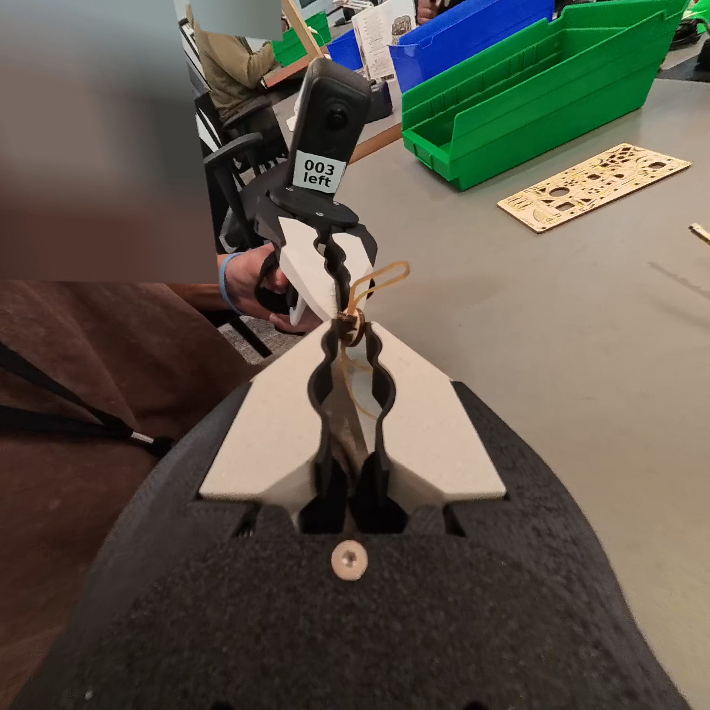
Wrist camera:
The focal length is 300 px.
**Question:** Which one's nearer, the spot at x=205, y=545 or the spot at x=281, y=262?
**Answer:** the spot at x=205, y=545

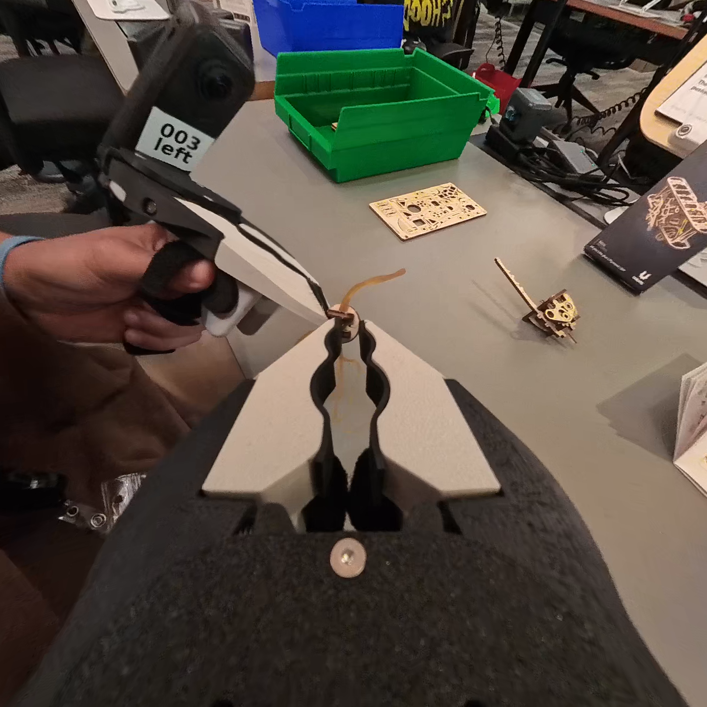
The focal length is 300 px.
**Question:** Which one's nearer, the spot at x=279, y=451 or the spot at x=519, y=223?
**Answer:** the spot at x=279, y=451

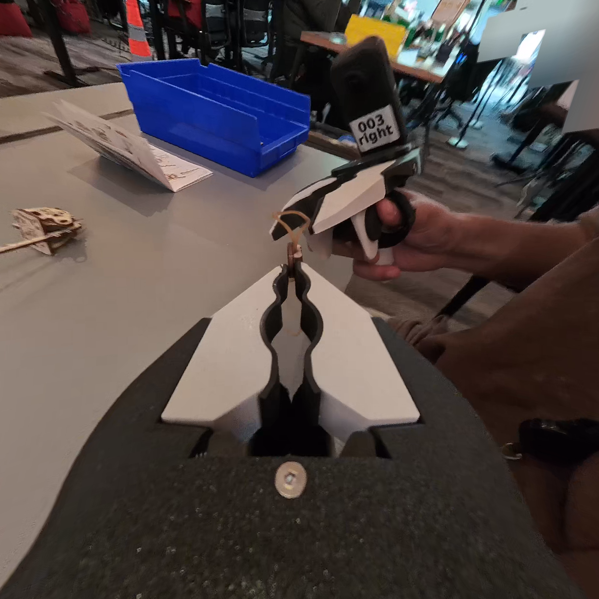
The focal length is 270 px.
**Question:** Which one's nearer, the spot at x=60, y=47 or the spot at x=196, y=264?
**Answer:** the spot at x=196, y=264

